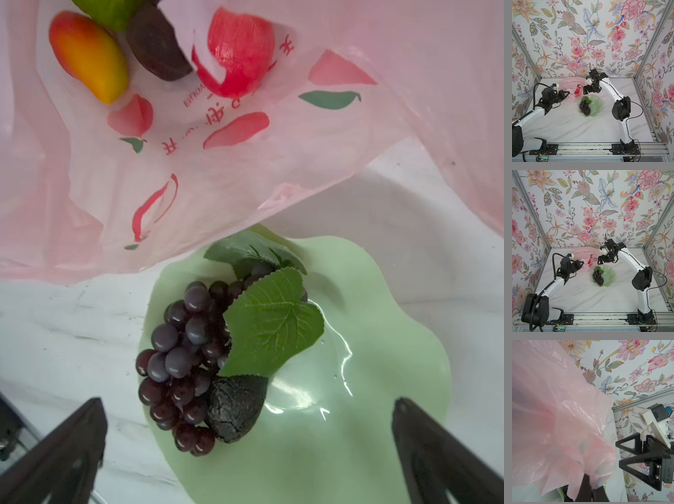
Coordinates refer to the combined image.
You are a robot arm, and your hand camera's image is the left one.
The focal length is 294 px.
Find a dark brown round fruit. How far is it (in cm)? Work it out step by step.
Location: (236, 407)
Opposite edges: (207, 405), (261, 411)
Size in the image = sqrt((261 - 207)^2 + (411 - 405)^2) = 54 px
Actual size: about 4.2 cm
Distance from the camera = focal length * actual size / size in the image = 294 * 4.2 / 54 = 22.9 cm
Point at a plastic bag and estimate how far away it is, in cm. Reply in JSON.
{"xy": [247, 149], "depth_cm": 25.7}
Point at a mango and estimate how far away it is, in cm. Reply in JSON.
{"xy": [90, 57], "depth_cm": 25.2}
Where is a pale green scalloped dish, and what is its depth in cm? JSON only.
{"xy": [360, 409], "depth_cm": 24.7}
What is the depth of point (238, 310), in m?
0.180
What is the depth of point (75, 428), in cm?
8.0
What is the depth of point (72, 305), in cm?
34.6
